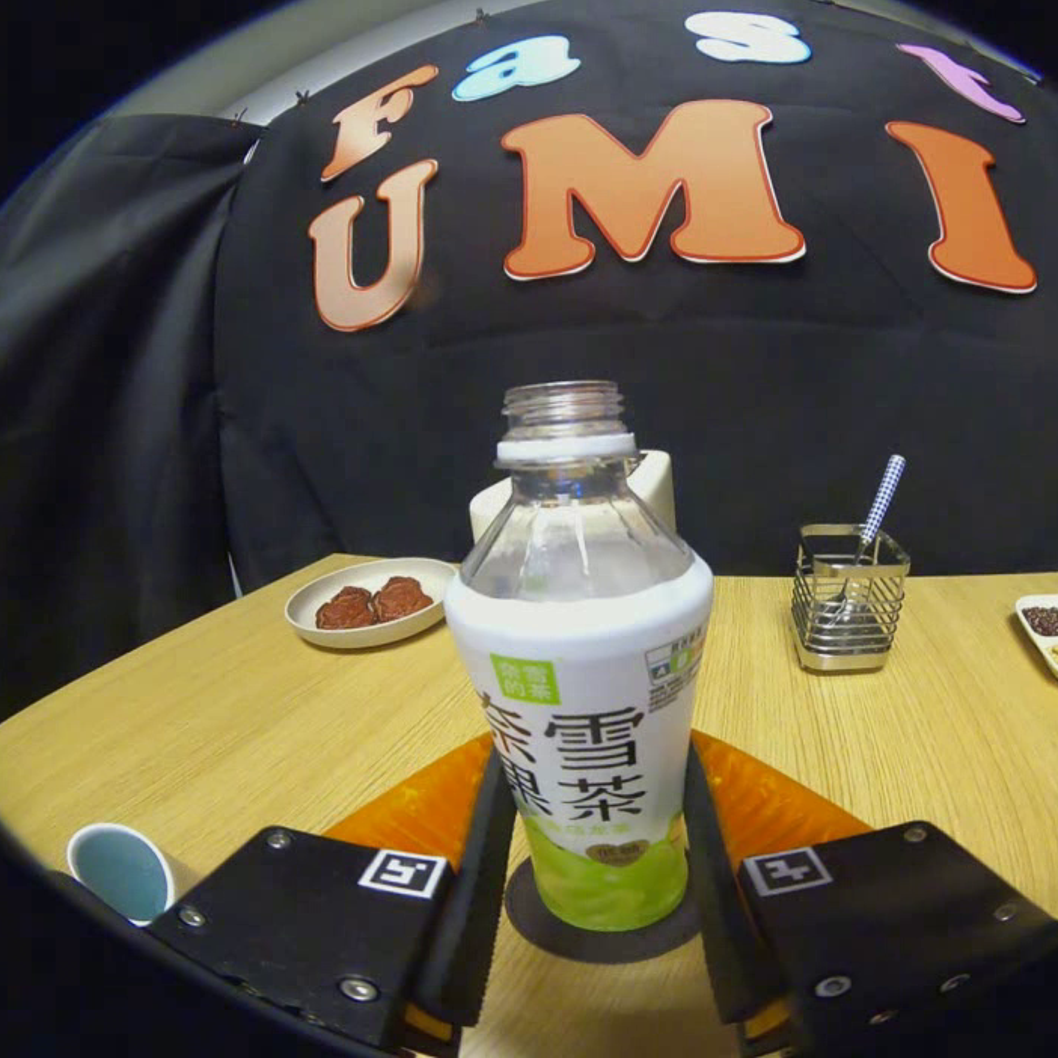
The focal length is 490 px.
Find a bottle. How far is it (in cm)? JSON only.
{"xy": [582, 588], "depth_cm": 8.5}
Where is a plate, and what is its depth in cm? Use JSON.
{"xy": [428, 570], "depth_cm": 48.0}
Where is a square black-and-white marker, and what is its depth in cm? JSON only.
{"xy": [790, 871], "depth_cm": 6.1}
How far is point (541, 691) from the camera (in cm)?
8.6
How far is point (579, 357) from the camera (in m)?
0.51
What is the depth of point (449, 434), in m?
0.60
